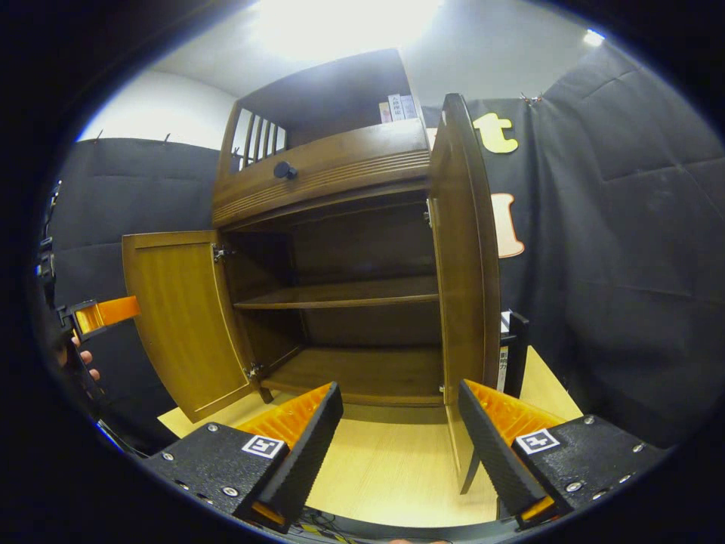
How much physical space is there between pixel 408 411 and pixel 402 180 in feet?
2.013

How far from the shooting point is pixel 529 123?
774 millimetres

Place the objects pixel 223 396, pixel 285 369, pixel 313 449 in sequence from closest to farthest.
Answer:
pixel 313 449, pixel 223 396, pixel 285 369

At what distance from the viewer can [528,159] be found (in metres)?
0.825

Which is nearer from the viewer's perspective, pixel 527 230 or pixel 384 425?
pixel 384 425

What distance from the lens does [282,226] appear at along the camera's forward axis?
75.9 centimetres

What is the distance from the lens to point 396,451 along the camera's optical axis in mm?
382

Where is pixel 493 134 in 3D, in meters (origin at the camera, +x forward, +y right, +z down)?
(0.892, 0.620, -0.795)

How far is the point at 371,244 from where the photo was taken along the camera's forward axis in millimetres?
761

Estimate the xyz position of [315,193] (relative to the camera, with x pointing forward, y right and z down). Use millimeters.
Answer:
(454, -98, -178)

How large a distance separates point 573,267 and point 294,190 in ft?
3.189

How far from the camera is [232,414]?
1.795 feet

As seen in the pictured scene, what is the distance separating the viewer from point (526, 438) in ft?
0.169

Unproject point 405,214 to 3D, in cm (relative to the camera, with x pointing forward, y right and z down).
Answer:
(71.4, 13.0, -20.3)

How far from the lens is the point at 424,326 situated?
29.58 inches

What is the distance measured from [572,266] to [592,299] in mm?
180

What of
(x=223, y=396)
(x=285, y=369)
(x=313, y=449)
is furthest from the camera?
(x=285, y=369)

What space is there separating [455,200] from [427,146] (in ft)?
0.967

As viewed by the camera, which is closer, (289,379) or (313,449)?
(313,449)

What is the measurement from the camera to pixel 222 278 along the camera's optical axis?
1.849 feet

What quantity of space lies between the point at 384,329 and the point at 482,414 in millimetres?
734

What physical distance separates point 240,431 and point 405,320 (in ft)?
2.416
